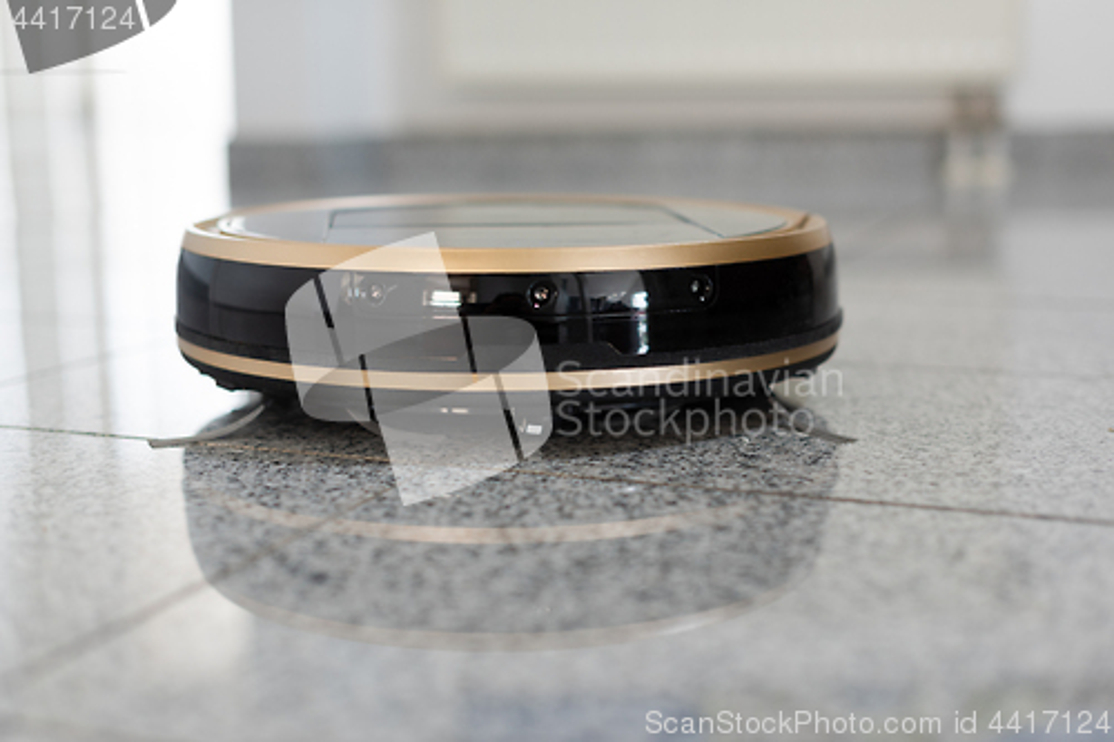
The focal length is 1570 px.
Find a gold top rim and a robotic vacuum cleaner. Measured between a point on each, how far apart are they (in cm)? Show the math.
Gold top rim: pixel (509, 257), depth ≈ 73.5 cm
Robotic vacuum cleaner: pixel (524, 270), depth ≈ 73.3 cm
Difference across the image ≈ 1.0 cm
Depth difference = 73.5 − 73.3 = 0.2 cm
Total distance = √(difference across the image² + depth difference²) = √(1.0² + 0.2²) = 1.0 cm
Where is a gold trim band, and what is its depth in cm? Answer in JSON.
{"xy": [513, 382], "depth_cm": 73.3}
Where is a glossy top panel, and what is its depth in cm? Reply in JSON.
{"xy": [511, 223], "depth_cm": 85.6}
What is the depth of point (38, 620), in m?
0.59
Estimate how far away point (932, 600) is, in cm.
60.0
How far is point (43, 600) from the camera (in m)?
0.60
